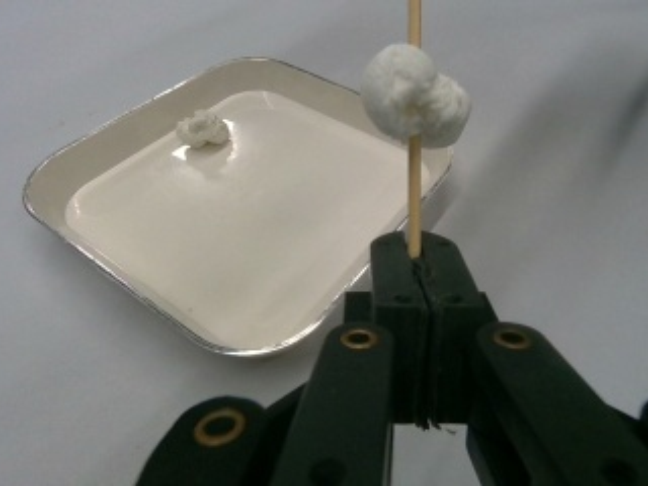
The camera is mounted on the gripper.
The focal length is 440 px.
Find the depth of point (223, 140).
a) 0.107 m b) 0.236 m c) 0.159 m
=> b
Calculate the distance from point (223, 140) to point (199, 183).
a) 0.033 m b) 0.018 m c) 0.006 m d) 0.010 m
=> a
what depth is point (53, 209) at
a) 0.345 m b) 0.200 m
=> b
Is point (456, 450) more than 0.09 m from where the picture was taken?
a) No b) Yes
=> b
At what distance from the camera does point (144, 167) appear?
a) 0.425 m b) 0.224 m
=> b
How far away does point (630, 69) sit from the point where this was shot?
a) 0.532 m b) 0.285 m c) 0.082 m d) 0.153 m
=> b
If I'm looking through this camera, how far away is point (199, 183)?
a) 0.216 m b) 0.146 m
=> a
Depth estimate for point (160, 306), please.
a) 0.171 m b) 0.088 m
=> a
